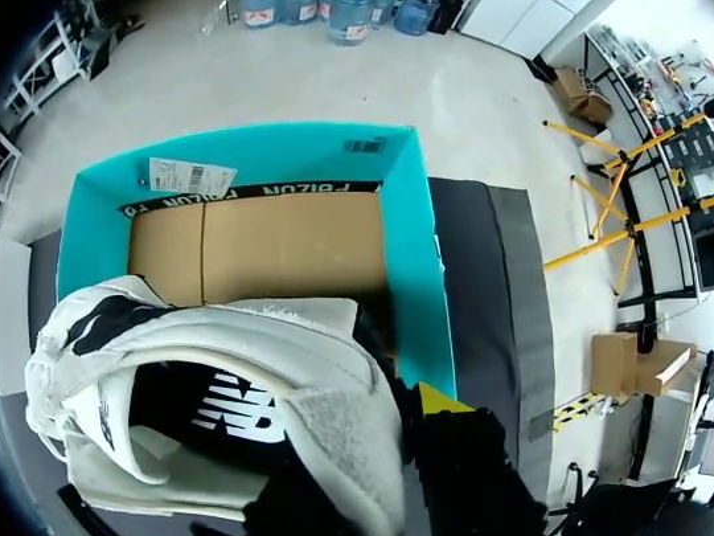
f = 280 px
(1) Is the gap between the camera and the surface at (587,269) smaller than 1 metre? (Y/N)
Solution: N
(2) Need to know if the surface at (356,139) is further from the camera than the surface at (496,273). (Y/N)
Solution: N
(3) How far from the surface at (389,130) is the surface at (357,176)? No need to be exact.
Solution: 0.10 metres
